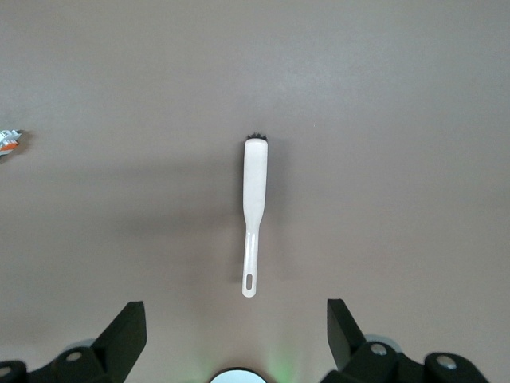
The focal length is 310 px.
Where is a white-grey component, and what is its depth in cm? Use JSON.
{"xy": [9, 141], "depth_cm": 54.7}
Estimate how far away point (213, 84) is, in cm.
53.5
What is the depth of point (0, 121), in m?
0.559
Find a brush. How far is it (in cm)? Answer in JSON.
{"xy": [253, 203], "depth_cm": 54.3}
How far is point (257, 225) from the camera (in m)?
0.558
